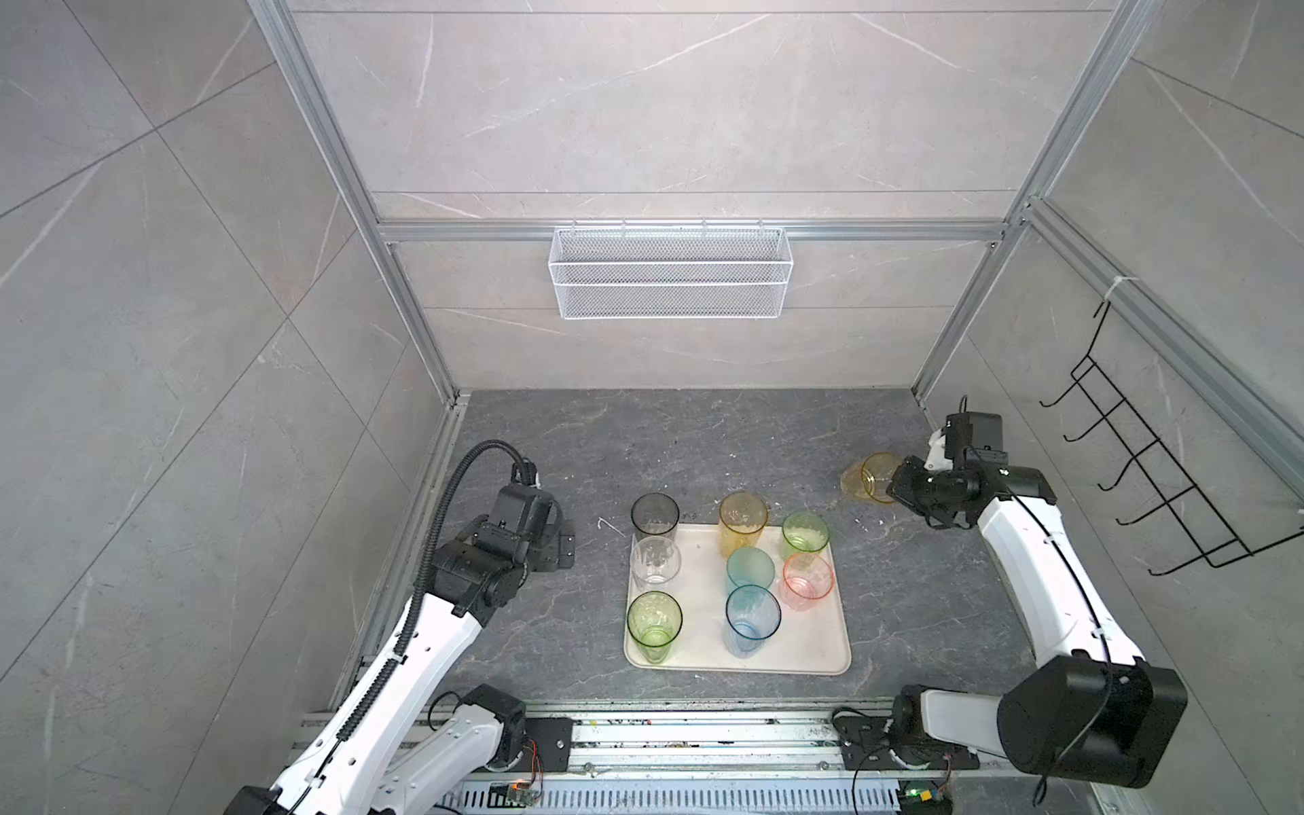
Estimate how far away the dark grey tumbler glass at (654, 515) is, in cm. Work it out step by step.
Endpoints: (629, 515), (679, 515)
Real size: about 8.8 cm
Size in pixels = 679 - 629 = 50 px
Focal length: about 500 px
Distance from the camera = focal length * real size / size in pixels = 500 * 8.8 / 50 = 88.0 cm
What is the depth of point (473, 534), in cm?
68.5
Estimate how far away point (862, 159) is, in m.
0.86
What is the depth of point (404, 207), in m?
0.92
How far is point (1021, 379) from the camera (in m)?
0.95
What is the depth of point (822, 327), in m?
1.14
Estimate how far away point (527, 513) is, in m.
0.56
